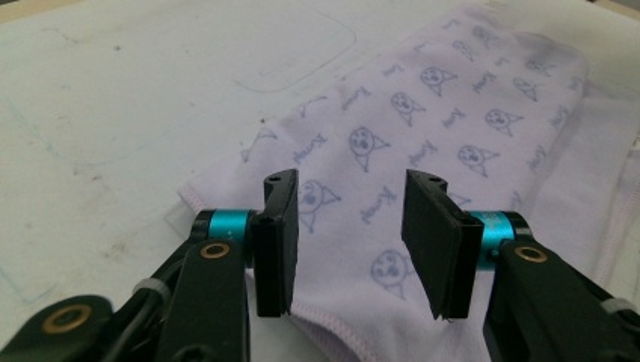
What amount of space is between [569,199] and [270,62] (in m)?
0.261

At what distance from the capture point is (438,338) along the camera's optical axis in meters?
0.157

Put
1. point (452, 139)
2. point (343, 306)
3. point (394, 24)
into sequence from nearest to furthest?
point (343, 306)
point (452, 139)
point (394, 24)

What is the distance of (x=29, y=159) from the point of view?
20.6 centimetres

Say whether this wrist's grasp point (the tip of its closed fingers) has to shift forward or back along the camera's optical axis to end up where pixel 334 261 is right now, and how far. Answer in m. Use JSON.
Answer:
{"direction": "forward", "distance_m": 0.061}

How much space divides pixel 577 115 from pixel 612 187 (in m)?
0.082

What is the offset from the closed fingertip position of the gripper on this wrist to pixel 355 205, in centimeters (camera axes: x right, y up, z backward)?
(1.1, -0.7, -8.1)

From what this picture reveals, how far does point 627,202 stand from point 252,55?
0.321 meters

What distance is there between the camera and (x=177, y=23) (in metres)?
0.316

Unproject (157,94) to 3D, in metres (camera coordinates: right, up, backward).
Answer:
(-0.126, 0.068, -0.253)

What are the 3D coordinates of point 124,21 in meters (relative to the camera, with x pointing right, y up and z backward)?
(-0.186, 0.152, -0.309)

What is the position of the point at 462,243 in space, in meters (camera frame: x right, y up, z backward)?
(0.032, -0.014, -0.073)

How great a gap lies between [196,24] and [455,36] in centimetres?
25.1

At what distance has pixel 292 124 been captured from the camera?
0.222 metres

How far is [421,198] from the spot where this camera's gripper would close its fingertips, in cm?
2.8

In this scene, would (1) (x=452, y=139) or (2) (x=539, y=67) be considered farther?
(2) (x=539, y=67)

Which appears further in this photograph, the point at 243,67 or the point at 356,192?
the point at 243,67

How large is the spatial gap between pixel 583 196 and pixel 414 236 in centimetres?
21.8

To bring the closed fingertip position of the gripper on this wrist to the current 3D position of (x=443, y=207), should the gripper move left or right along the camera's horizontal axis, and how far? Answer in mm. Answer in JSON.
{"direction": "right", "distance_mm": 21}

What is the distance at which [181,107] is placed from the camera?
247 mm

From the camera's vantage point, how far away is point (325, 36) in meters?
0.330

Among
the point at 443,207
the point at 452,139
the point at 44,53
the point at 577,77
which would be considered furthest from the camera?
the point at 577,77

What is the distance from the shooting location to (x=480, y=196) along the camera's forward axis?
209 mm

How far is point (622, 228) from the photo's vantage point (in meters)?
0.225

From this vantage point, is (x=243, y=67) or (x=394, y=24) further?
(x=394, y=24)

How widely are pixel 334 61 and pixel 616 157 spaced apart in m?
0.252

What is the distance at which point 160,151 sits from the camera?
0.721 ft
